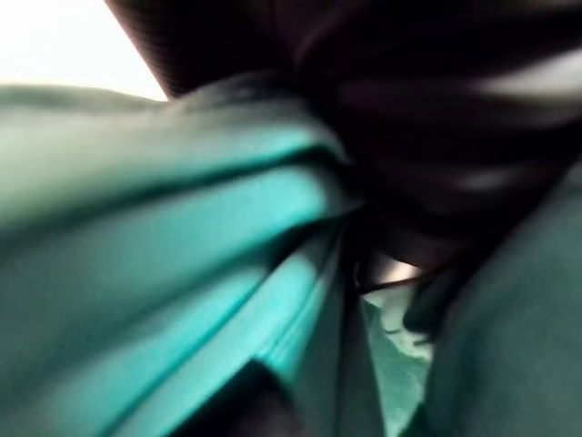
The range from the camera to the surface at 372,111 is 60 millimetres.
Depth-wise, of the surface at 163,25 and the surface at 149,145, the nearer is the surface at 149,145.
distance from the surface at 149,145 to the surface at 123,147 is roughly 5 millimetres
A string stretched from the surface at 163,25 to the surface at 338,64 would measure 62 millimetres.
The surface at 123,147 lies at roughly 60 millimetres from the camera.
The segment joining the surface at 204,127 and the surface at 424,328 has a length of 79 millimetres.
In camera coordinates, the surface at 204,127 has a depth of 63 millimetres.
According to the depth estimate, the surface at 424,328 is 82 millimetres from the camera.
